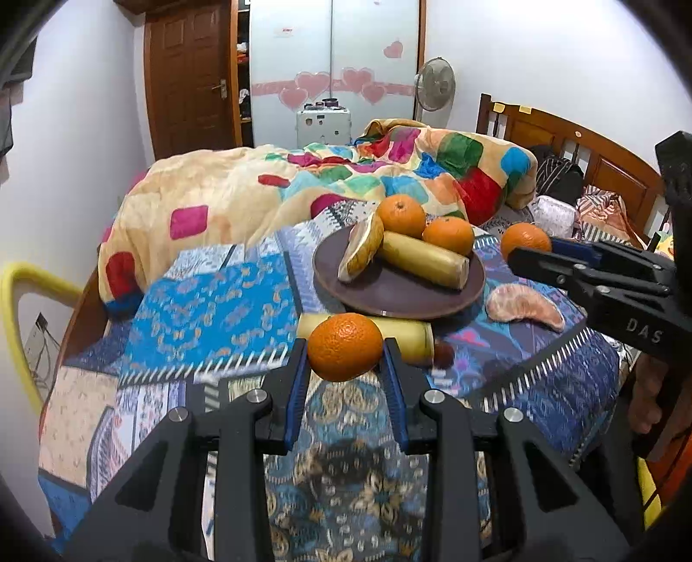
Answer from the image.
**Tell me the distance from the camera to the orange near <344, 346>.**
10.2 cm

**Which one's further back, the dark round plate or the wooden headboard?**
The wooden headboard

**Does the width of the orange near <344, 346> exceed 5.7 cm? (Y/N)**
N

